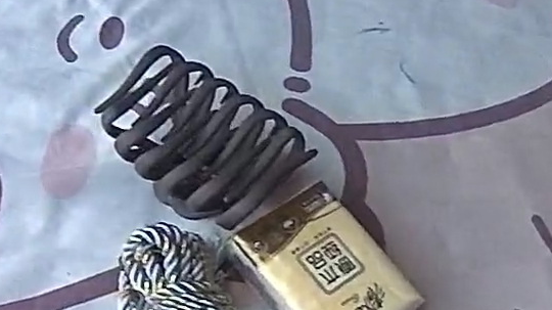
Query: Supposing the image were spun a quarter turn twice, would the black spiral hair clip lie to the left or right of the yellow tissue pack?
Result: Right
Query: If you nudge a selection box from the black spiral hair clip to the yellow tissue pack on this image using arrow keys, do you press right or left?
Result: Right
